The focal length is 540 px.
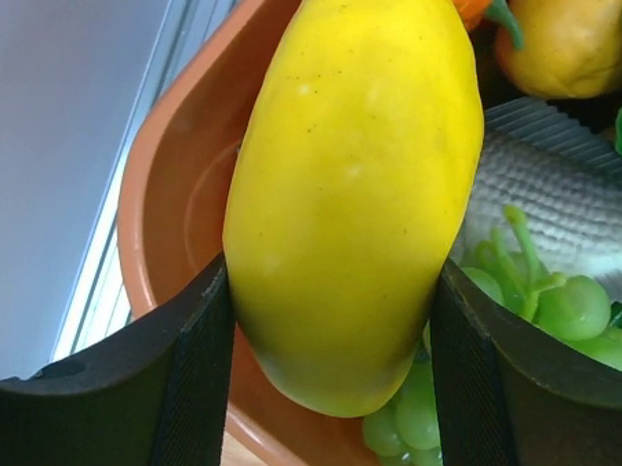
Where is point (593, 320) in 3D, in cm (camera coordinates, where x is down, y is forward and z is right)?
(2.4, 14.5, 7.8)

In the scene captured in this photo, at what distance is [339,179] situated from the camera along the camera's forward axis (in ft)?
0.37

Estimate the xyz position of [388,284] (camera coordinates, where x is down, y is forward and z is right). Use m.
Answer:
(0.011, 0.120, 0.017)

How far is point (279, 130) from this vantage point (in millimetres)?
116

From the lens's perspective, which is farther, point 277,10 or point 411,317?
point 277,10

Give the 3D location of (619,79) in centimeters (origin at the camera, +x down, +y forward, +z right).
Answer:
(-5.8, 19.4, 11.7)

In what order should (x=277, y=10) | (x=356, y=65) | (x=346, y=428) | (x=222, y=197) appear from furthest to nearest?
1. (x=222, y=197)
2. (x=346, y=428)
3. (x=277, y=10)
4. (x=356, y=65)

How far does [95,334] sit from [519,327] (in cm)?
33.4

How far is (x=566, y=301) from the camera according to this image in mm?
147

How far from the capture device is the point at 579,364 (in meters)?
0.08

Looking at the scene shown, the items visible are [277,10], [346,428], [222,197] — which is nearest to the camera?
[277,10]

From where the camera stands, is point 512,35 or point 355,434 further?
point 355,434

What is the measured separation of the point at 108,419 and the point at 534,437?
0.170 feet

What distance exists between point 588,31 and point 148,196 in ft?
0.53

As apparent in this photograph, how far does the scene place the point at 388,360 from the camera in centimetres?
13.2

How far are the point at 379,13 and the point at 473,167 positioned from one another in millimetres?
44

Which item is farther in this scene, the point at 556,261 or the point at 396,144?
the point at 556,261

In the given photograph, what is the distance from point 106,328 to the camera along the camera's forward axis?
1.206 ft

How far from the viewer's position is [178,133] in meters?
0.17

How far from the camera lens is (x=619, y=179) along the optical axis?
0.18 meters

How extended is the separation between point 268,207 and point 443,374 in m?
0.06

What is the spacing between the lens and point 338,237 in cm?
11.4

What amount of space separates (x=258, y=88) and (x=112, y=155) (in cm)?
20.1
